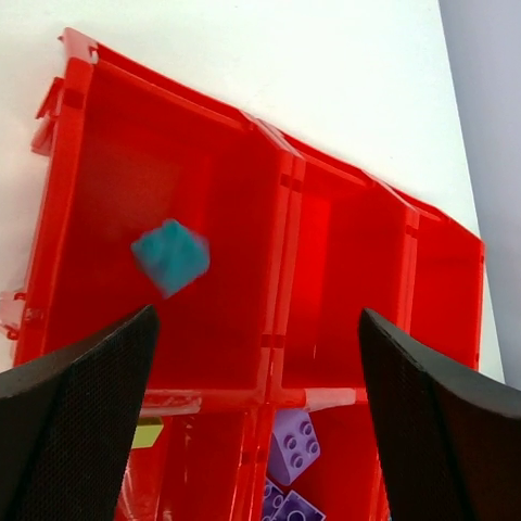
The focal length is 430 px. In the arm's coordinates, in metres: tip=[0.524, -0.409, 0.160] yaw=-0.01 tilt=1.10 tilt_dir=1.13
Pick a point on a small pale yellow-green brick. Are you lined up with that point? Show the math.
Small pale yellow-green brick: at (148, 431)
Where the gripper would land if lowered vertically: (120, 301)
Error right in the picture ≈ 0.007 m
Error up in the picture ≈ -0.071 m
Picture right, in the arm's axes = (cos(yaw), sin(yaw)) = (cos(-0.01), sin(-0.01)) = (1.000, -0.010)
Picture up, in the arm's axes = (-sin(yaw), cos(yaw)) = (0.010, 1.000)
Move = error right * picture right + error up * picture up = 0.007 * (1.000, -0.010) + (-0.071) * (0.010, 1.000) = (0.006, -0.071) m
New position = tip + move = (0.524, -0.409) + (0.006, -0.071) = (0.530, -0.480) m
Distance to move = sqrt(0.006^2 + (-0.071)^2) = 0.071 m
Lined up (within 0.02 m)? 0.071 >= 0.02, so no
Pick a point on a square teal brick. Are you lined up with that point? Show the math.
Square teal brick: at (169, 252)
Where the gripper would land if lowered vertically: (120, 301)
Error right in the picture ≈ 0.018 m
Error up in the picture ≈ 0.030 m
Picture right, in the arm's axes = (cos(yaw), sin(yaw)) = (cos(-0.01), sin(-0.01)) = (1.000, -0.010)
Picture up, in the arm's axes = (-sin(yaw), cos(yaw)) = (0.010, 1.000)
Move = error right * picture right + error up * picture up = 0.018 * (1.000, -0.010) + 0.030 * (0.010, 1.000) = (0.018, 0.030) m
New position = tip + move = (0.524, -0.409) + (0.018, 0.030) = (0.542, -0.379) m
Distance to move = sqrt(0.018^2 + 0.030^2) = 0.035 m
Lined up (within 0.02 m)? 0.035 >= 0.02, so no
